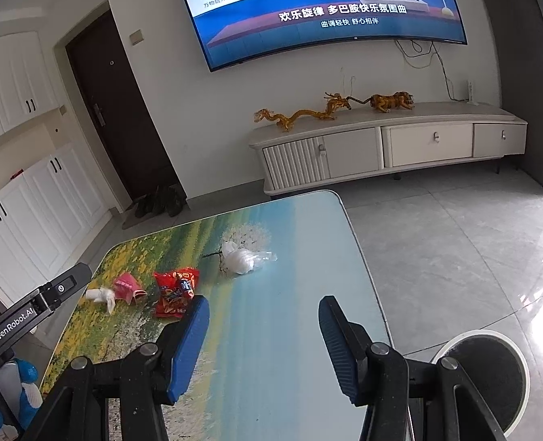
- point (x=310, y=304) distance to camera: 284 mm
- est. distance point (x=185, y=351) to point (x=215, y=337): 225 mm
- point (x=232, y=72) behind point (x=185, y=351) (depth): 1088 mm
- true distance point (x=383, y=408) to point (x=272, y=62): 1401 mm
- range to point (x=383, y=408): 47 mm
